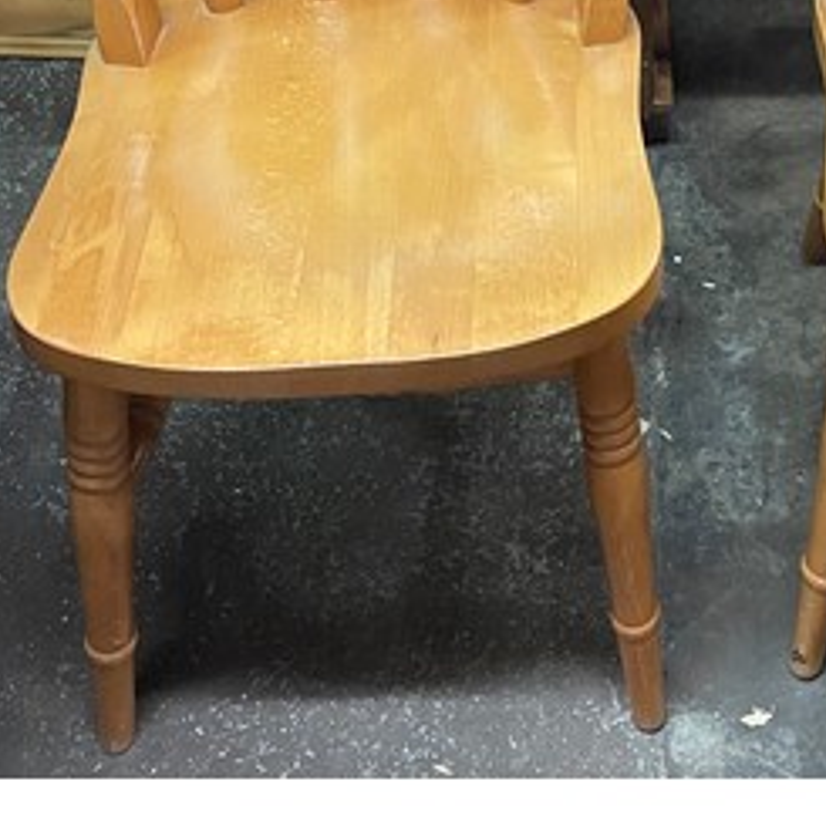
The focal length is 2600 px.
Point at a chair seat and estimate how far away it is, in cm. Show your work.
Position in the image: (348, 197)
Endpoints: (18, 251), (638, 143)
Size in the image = √((638 − 18)² + (251 − 143)²) = 629 px
Actual size ≈ 37.8 cm
Distance = focal length × actual size ÷ size in the image = 2600 × 37.8 ÷ 629 = 156.2 cm
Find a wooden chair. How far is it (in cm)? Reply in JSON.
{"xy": [338, 72], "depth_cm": 165.5}
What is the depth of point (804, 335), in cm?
199.7
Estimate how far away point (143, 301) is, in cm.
149.7
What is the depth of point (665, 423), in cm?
192.7
